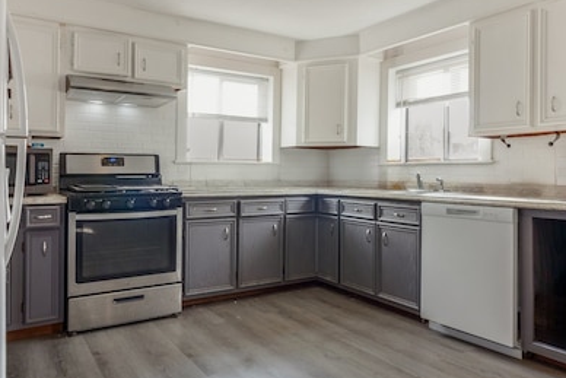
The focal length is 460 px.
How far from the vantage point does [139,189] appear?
11.4 ft

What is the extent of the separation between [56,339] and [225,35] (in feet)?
9.55

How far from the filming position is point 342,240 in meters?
4.06

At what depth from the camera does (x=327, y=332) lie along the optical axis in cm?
315

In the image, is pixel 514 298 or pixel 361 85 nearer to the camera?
pixel 514 298

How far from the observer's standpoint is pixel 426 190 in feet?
13.3

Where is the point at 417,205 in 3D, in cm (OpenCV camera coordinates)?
(97, 11, 333)

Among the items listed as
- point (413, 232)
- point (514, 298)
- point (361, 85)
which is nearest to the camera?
point (514, 298)

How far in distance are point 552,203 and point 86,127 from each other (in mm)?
3428

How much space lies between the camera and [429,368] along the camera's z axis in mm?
2598

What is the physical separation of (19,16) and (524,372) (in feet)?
13.4

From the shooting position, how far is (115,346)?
2.88 meters

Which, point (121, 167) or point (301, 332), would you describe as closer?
point (301, 332)

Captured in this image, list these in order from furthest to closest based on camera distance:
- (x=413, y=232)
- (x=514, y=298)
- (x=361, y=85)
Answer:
(x=361, y=85), (x=413, y=232), (x=514, y=298)

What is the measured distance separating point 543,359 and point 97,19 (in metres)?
3.93

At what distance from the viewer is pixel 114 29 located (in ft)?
12.1

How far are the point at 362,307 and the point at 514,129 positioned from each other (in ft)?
5.80

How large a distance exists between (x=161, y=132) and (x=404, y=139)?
7.70ft

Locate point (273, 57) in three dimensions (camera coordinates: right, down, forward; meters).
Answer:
(-0.10, -1.34, 4.61)

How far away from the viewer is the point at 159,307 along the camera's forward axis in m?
3.42

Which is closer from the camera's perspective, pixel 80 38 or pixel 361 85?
pixel 80 38

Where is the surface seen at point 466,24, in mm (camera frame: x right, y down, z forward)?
(1406, -1270, 3493)

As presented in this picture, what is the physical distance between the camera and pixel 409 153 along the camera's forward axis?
4.48 metres
